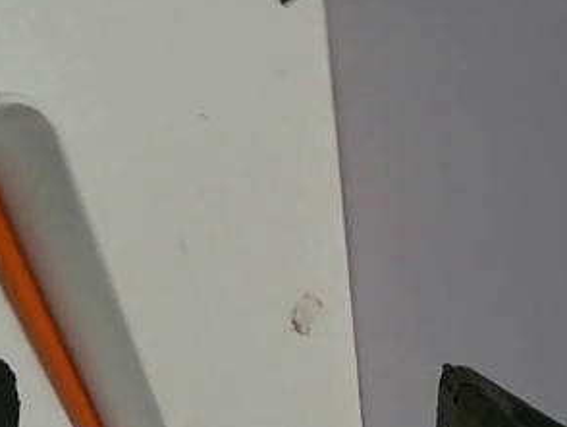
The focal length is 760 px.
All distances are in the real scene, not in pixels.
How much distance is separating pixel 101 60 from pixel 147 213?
56mm

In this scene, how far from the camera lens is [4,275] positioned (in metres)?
0.200

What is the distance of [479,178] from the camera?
36.3 cm

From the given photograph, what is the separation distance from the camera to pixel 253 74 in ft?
1.005

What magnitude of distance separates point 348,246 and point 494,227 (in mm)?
84

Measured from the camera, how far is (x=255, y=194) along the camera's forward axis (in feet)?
1.060

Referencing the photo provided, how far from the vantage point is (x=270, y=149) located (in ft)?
1.080

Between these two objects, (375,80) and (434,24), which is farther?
(375,80)

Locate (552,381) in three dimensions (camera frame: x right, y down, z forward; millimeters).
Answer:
(145, 91, 406)

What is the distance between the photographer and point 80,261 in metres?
0.195

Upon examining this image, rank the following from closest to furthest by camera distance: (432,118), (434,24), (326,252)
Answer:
1. (434,24)
2. (432,118)
3. (326,252)

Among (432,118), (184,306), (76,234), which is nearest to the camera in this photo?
(76,234)

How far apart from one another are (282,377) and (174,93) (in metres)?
0.172

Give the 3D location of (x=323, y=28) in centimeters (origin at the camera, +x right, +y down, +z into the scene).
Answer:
(1.7, -8.3, 35.2)

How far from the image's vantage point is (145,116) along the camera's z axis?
0.825 feet

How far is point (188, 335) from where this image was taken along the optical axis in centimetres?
29.5

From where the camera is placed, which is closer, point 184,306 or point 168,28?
point 168,28

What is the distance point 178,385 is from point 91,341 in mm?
86

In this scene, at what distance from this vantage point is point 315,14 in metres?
0.344

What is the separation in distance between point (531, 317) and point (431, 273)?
56mm

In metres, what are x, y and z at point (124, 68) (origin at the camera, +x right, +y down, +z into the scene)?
(-0.050, -0.045, 0.239)

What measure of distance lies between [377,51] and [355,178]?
0.070 metres

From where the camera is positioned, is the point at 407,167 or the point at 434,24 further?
the point at 407,167
